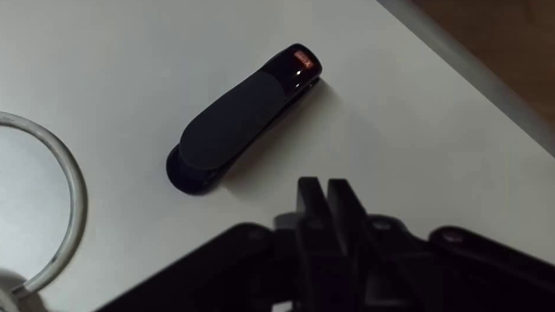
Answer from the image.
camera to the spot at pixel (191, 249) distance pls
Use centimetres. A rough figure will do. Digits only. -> 30
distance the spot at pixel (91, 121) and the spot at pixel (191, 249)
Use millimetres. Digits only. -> 118
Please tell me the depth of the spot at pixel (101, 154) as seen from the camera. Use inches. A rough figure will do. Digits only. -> 12
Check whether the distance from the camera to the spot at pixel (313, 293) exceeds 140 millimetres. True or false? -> false
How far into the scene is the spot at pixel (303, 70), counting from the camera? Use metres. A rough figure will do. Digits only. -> 0.31
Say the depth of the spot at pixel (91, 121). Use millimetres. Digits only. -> 306
